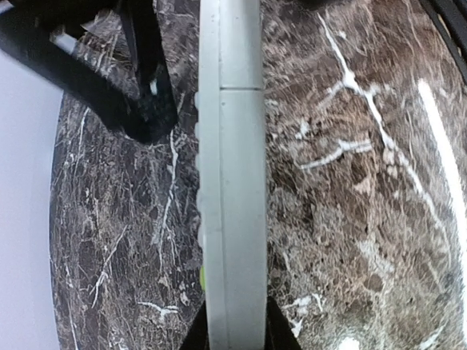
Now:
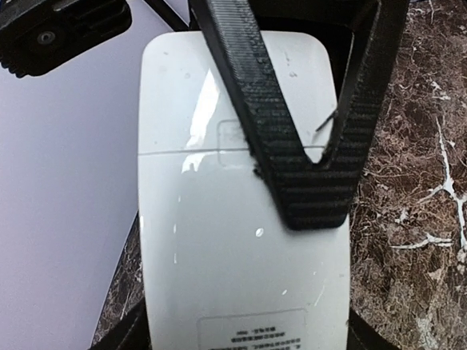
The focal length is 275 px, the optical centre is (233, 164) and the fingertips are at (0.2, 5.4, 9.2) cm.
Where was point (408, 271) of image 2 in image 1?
[328, 191]
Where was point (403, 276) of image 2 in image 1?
[324, 198]
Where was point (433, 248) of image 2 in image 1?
[352, 157]
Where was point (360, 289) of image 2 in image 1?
[279, 227]
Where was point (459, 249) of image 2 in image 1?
[383, 150]
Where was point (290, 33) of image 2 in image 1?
out of view
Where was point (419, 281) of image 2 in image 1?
[346, 199]
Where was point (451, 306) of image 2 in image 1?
[394, 218]
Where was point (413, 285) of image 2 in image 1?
[340, 205]
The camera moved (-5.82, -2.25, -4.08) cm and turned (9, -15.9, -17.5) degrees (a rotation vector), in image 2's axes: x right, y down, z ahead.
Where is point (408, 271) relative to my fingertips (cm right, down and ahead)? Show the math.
Match in image 1: (328, 191)
Lens distortion: too large to triangulate
Depth ≈ 23.5 cm
Right of the camera ≈ 18.6 cm
Down from the camera ≈ 11.4 cm
Offset = (right, down, depth) − fingertips = (18.6, 11.4, 23.5) − (0.2, 5.4, 9.2) = (18.4, 6.0, 14.3) cm
Would the fingertips close on that exact spot? no
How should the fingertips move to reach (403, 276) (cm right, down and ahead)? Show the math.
Match in image 1: (324, 198)
Lens distortion: too large to triangulate
Depth ≈ 23.5 cm
Right of the camera ≈ 18.0 cm
Down from the camera ≈ 11.9 cm
Offset = (right, down, depth) − fingertips = (18.0, 11.9, 23.5) − (0.2, 5.4, 9.2) = (17.8, 6.5, 14.3) cm
Would the fingertips close on that exact spot? no
